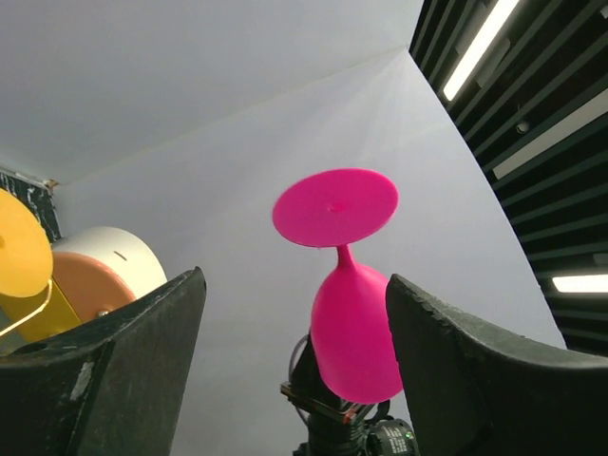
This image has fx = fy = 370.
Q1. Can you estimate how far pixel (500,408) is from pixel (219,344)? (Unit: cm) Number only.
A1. 82.5

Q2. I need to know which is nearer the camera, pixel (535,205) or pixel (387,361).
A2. pixel (387,361)

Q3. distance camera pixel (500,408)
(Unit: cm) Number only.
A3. 6.3

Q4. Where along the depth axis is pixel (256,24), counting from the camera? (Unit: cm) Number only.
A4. 69.9

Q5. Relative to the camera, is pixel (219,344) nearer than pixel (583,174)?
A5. Yes

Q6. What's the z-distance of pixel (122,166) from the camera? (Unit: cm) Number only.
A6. 94.0

